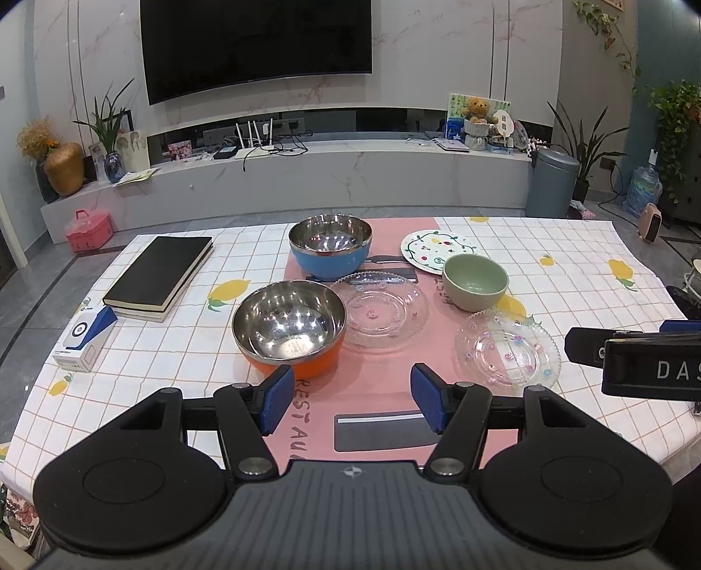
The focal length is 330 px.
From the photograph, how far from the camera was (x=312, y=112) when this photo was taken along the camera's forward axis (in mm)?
1577

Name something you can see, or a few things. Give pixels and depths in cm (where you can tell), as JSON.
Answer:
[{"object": "black book", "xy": [160, 276], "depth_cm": 49.1}, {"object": "white painted plate", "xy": [437, 250], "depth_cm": 56.5}, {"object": "grey bin", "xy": [553, 182], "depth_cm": 134.7}, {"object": "green ceramic bowl", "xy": [474, 281], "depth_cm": 47.2}, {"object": "blue steel-lined bowl", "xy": [330, 246]}, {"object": "small white-and-blue box", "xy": [86, 340], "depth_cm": 36.3}]

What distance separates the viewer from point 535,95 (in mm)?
1449

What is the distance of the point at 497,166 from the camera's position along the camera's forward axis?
4.960 ft

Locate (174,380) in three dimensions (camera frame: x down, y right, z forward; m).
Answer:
(0.110, -0.224, 0.360)

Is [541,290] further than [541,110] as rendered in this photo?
No

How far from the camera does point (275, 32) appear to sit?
3.831ft

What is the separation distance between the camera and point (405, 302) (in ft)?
1.531

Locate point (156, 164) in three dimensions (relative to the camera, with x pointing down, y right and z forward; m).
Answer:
(-0.770, -1.168, 1.597)

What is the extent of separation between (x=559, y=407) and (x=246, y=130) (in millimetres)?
1811

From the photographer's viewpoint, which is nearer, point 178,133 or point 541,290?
point 541,290

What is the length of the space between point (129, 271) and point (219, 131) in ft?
4.572

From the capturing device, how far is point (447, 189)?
159.4 centimetres

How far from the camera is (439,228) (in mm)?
644

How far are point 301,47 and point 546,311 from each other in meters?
1.543

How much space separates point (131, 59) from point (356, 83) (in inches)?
51.87

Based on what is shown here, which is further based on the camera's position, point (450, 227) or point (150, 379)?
point (450, 227)

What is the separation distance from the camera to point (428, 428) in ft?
1.028
